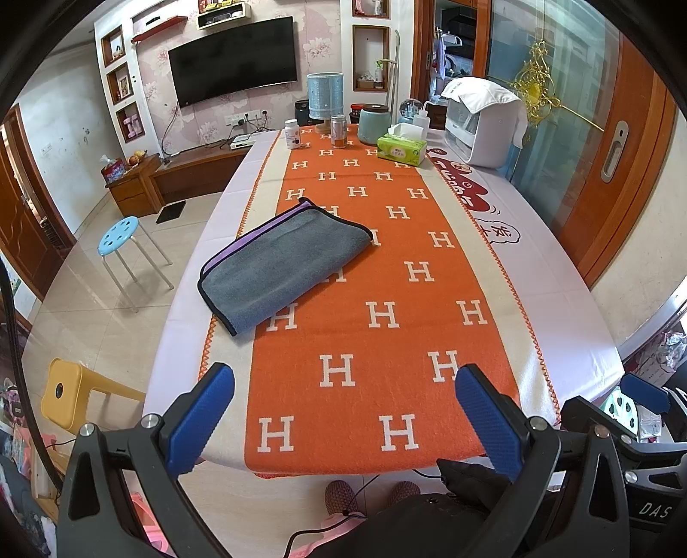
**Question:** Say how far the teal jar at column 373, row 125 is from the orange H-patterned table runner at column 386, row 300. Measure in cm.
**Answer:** 65.6

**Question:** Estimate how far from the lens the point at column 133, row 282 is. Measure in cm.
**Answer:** 146.6

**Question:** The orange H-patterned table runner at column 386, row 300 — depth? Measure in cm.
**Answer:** 40.8

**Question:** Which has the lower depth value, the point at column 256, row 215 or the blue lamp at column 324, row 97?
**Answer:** point at column 256, row 215

